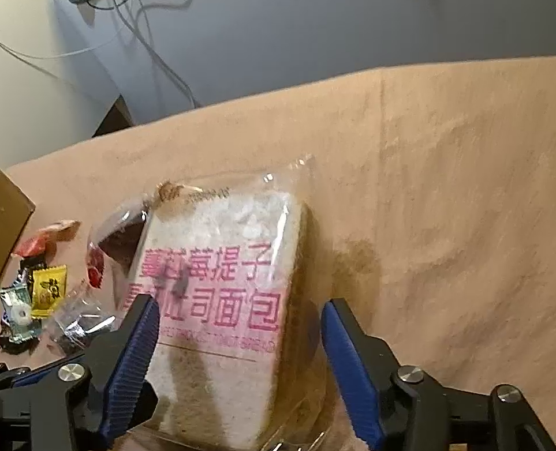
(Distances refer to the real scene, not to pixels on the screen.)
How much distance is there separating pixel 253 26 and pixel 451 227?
0.593m

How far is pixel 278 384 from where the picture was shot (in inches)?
4.13

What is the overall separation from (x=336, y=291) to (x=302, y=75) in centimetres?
61.5

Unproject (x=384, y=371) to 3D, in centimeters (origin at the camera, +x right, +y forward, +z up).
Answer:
(2.8, 8.2, -3.7)

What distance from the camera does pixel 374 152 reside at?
208mm

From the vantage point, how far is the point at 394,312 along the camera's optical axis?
14.9 centimetres

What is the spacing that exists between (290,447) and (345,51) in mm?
675

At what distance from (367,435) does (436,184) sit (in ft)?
0.472

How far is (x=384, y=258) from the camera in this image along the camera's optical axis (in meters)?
0.166

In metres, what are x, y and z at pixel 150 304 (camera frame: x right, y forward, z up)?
(-0.040, 0.106, -0.025)

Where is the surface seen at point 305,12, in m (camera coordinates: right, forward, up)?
(0.060, 0.568, 0.386)

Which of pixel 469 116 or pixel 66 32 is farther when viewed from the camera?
pixel 66 32

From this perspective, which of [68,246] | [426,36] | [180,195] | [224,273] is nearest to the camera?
[224,273]

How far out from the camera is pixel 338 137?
22.6 cm

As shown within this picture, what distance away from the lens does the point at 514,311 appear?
0.418ft

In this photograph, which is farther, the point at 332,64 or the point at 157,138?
the point at 332,64

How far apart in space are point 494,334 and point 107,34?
0.815 m

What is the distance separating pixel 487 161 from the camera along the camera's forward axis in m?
0.175

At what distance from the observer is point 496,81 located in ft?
0.676

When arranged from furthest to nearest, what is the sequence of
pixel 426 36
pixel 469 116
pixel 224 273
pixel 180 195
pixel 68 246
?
pixel 426 36 → pixel 68 246 → pixel 469 116 → pixel 180 195 → pixel 224 273

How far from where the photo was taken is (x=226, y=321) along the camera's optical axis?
11.8cm

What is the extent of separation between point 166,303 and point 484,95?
9.05 inches

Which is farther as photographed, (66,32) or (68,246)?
(66,32)
